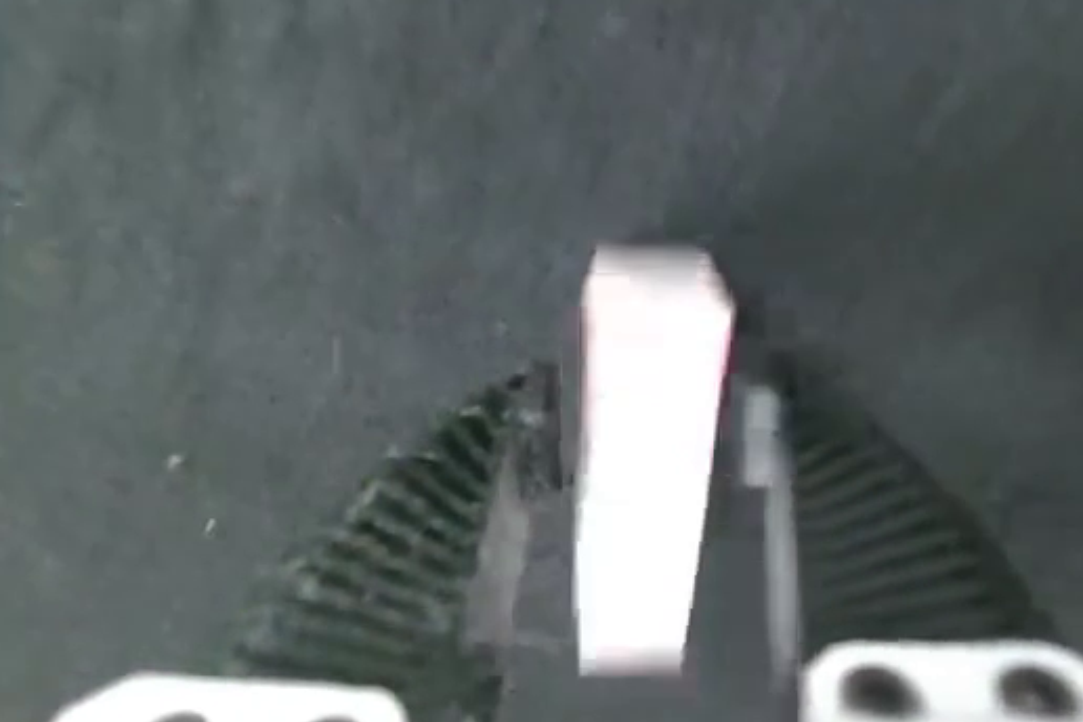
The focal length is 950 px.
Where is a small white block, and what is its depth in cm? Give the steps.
Location: (653, 494)
Opposite edges: (579, 459), (713, 464)
Size in pixels = √((713 − 579)² + (464 − 459)²) = 134 px
Physical size ≈ 1.8 cm
Distance = focal length × physical size / size in pixels = 950 × 1.8 / 134 = 12.8 cm
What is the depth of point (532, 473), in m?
0.12
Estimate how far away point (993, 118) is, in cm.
12.1
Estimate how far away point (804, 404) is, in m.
0.12
